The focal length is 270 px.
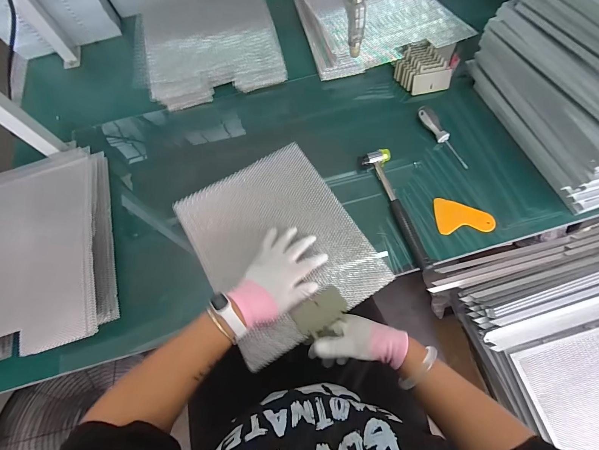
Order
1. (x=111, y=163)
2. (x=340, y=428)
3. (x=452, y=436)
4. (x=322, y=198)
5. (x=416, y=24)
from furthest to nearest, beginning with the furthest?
(x=111, y=163) > (x=416, y=24) > (x=322, y=198) > (x=452, y=436) > (x=340, y=428)

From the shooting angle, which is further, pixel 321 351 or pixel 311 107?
pixel 311 107

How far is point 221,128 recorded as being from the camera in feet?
3.91

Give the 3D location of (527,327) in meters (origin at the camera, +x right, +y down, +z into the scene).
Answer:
(0.517, 0.231, 0.618)

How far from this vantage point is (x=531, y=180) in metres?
0.56

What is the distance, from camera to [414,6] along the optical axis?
2.054 ft

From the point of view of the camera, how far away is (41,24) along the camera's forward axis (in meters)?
0.61

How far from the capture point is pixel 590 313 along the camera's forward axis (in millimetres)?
591

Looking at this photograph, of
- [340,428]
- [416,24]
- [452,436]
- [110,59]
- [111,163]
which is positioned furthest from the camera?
[111,163]

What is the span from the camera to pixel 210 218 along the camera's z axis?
513mm

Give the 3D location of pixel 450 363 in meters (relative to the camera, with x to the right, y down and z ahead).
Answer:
(0.488, 0.447, 0.881)

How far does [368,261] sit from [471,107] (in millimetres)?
477

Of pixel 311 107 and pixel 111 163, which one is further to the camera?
pixel 111 163

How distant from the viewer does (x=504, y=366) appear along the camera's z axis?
1.893 ft

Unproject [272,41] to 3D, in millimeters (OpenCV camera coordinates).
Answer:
(-59, -397, 589)

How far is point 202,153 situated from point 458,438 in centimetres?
98.6

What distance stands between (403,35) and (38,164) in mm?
799

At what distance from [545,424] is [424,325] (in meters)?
0.58

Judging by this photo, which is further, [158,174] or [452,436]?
[158,174]

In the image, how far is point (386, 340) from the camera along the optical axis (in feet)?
1.32

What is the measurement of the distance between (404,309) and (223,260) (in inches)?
34.40

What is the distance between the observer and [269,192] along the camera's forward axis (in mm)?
534

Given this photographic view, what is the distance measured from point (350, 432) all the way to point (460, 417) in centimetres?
18.7
